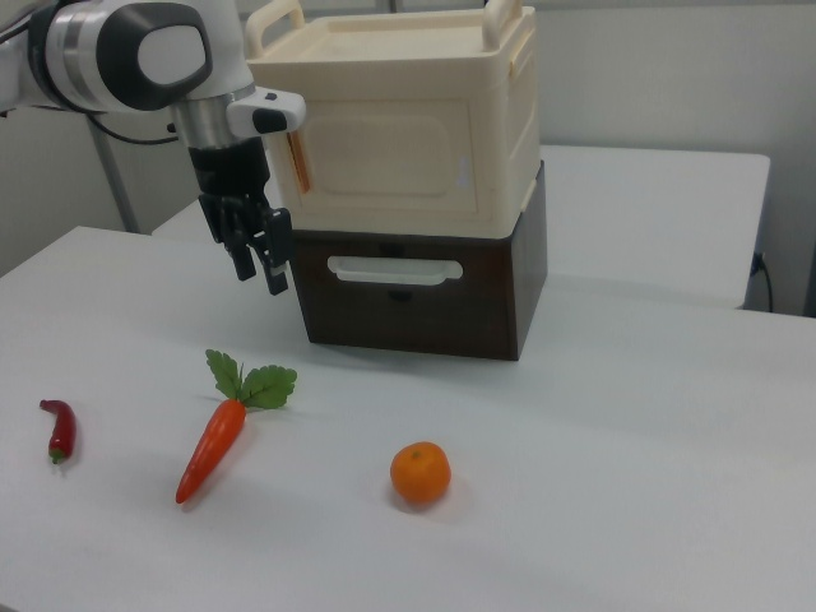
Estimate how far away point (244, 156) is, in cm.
78.7
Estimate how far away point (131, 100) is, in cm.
66.8
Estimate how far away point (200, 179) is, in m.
0.80
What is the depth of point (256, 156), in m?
0.80
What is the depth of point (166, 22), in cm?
66.2
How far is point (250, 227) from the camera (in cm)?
82.9
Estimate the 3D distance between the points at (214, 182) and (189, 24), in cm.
16.5
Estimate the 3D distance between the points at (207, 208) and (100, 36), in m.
0.27
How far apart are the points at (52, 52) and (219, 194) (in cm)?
20.0
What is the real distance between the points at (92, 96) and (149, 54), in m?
0.07
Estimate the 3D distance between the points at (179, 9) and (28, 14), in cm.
14.7
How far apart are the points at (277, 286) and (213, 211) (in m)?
0.12
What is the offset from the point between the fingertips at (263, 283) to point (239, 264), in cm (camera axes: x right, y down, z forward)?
-2.9, -2.2, 0.5
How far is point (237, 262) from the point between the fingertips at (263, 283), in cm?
3.9
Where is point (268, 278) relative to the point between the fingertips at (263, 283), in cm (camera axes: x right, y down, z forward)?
1.3, -0.4, -4.0
